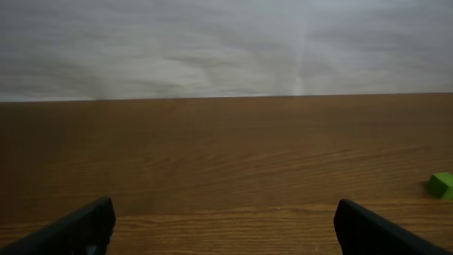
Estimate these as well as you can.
[request] Check whether the green cube at (441, 180) sits less than 20 centimeters away from the jaw tips.
(A) Yes (B) No
[reply] B
